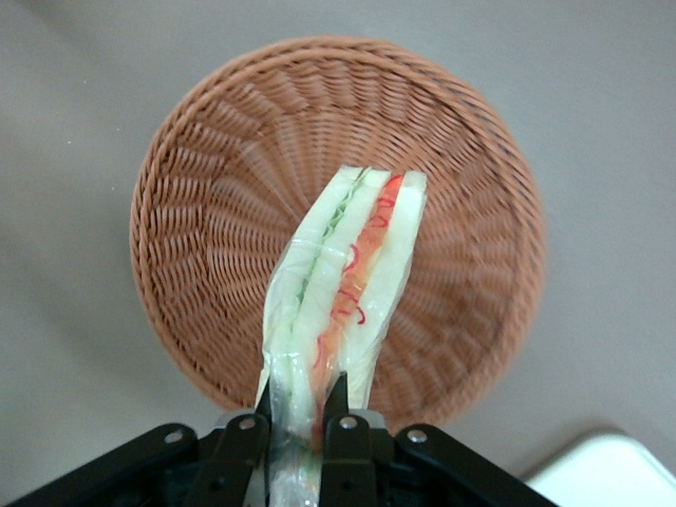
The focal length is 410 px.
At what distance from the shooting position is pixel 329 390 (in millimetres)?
147

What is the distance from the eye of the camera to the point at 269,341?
0.16 meters

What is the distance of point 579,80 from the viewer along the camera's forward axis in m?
0.29

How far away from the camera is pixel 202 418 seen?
15.50 inches

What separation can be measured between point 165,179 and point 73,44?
15.0 centimetres

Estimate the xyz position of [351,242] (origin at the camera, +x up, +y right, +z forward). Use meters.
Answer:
(0.007, 0.005, 0.184)

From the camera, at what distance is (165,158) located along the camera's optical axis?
0.29 m

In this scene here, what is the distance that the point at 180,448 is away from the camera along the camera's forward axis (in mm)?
105

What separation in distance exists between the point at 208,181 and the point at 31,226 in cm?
18.8

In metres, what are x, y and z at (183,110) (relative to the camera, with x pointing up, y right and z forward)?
(0.101, -0.107, 0.278)

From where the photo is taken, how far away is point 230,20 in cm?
31.3

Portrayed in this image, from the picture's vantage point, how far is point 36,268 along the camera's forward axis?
0.38 metres

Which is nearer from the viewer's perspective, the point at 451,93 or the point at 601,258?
the point at 451,93

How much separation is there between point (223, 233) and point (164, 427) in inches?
9.45

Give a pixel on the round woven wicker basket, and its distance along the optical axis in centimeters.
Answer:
(210,179), 32.6 centimeters

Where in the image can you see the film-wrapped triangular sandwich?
(344, 285)

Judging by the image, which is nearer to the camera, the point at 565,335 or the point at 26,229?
the point at 565,335

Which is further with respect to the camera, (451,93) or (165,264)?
(165,264)
